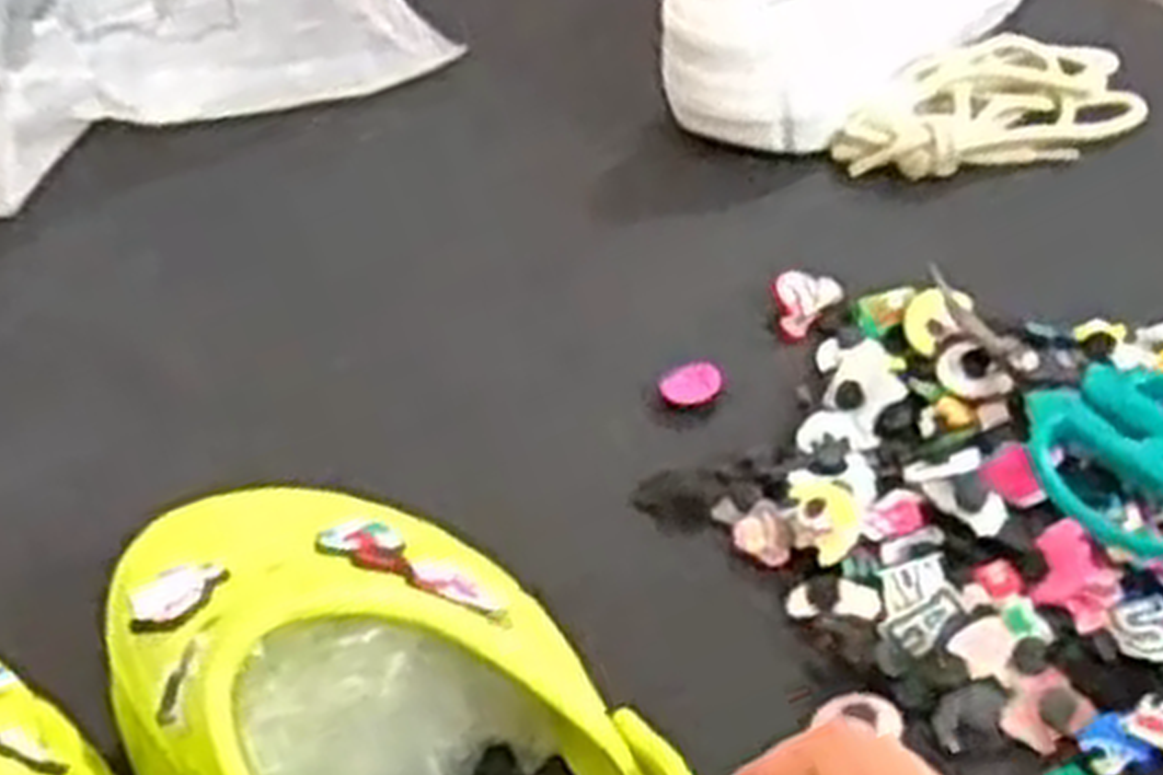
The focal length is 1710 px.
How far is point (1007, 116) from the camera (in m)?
0.766
